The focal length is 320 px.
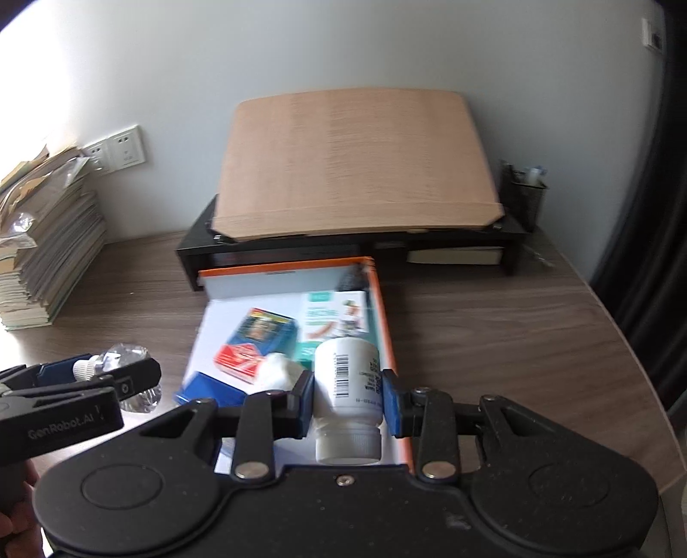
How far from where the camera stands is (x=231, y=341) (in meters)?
0.332

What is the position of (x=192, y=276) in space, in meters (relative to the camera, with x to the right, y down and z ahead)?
(-0.219, -0.032, 0.419)

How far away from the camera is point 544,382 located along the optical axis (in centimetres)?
28.9

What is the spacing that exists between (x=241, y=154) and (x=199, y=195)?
19.1cm

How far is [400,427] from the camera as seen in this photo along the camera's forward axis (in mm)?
95

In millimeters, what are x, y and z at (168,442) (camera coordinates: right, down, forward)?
(-41, 33, 60)

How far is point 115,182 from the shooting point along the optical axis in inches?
20.20

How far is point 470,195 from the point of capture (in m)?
0.388

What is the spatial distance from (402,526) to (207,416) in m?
0.058

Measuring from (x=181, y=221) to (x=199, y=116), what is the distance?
225mm

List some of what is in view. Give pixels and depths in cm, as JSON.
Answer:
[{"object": "box", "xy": [377, 301], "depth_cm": 33.9}]

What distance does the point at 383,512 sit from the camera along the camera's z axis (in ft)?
0.150

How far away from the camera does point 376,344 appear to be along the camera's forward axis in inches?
12.44

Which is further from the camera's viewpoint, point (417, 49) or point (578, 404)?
point (417, 49)

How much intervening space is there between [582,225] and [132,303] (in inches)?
36.51

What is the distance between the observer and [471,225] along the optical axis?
36.3 cm

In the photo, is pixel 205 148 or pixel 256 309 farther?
pixel 205 148
